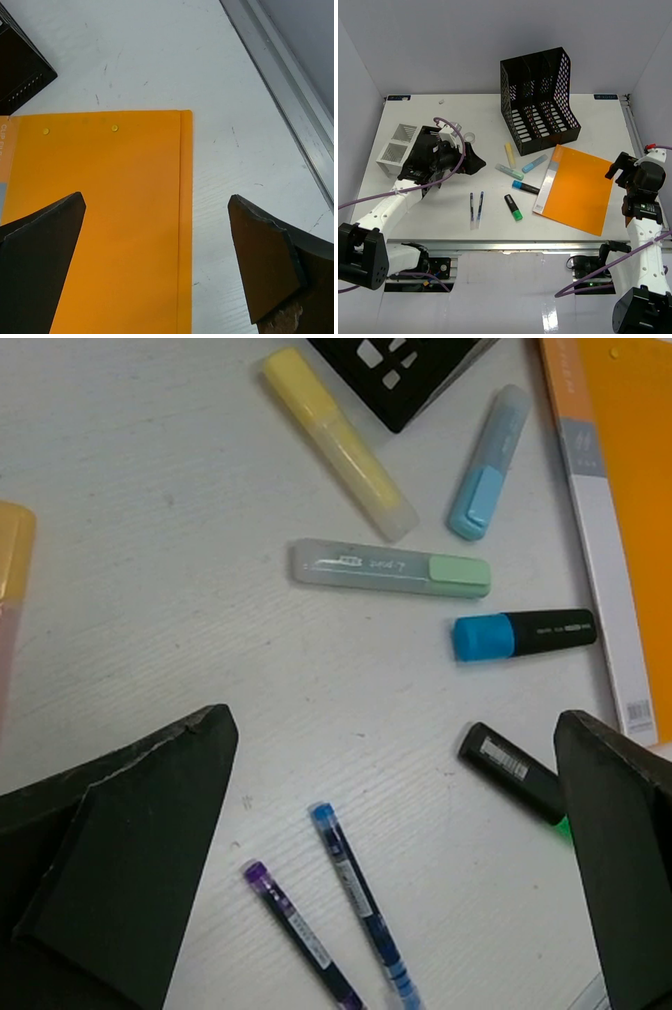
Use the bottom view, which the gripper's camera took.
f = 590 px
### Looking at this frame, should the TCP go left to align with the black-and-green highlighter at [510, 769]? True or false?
False.

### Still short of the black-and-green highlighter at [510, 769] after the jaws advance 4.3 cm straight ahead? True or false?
True.

